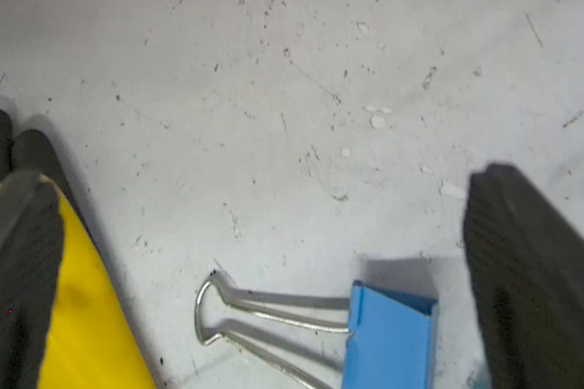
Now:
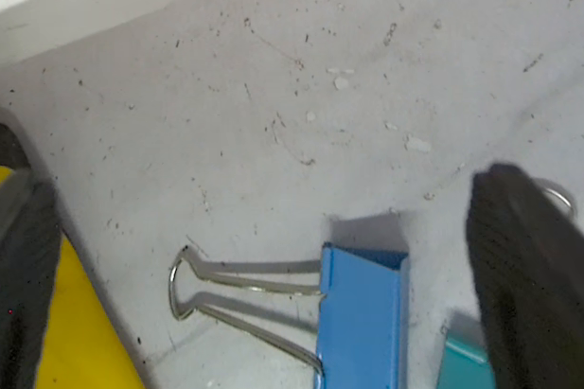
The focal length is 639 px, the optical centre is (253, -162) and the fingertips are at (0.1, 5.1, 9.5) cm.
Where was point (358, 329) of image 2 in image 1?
[384, 371]
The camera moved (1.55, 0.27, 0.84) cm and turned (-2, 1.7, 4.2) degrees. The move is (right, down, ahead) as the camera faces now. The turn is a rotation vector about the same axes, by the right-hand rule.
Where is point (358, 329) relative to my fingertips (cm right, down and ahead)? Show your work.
Same point in image 1: (384, 371)
Lens distortion: small
With the camera's turn undone = (384, 371) rotated by (2, -1.7, -4.2) degrees = (398, 321)
Parallax in x = 398 − 358 = 40 px
Pixels from centre = 398 − 253 = 145 px
Depth = (focal length × move right − pixels from centre × move ahead) ÷ parallax = (639 × 1.55 − 145 × 0.84) ÷ 40 = (990.45 − 121.8) ÷ 40 = 868.65 ÷ 40 = 21.7 cm
Right of the camera ≈ 3.6 cm
Down from the camera ≈ 15.6 cm
Offset = (right, down, depth) − fingertips = (3.6, 15.6, 21.7) − (0.1, 5.1, 9.5) = (3.5, 10.5, 12.2) cm
Between the fingers? no
